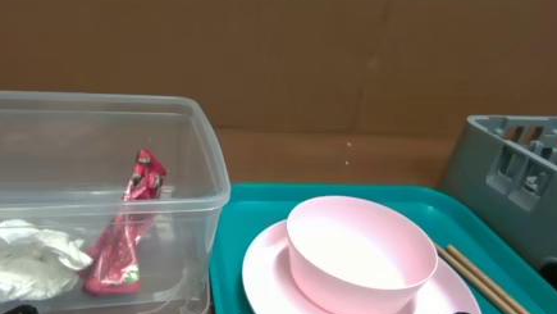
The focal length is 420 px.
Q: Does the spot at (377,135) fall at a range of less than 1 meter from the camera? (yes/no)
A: Yes
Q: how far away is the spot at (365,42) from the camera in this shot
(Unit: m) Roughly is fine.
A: Approx. 0.62 meters
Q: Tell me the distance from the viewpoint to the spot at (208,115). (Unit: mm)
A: Approx. 617 millimeters
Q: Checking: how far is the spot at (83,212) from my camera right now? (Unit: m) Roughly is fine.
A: Approx. 0.23 meters
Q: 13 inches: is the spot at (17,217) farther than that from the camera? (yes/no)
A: No
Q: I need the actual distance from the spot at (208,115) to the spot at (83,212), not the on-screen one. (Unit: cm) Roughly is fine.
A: Approx. 40 centimeters
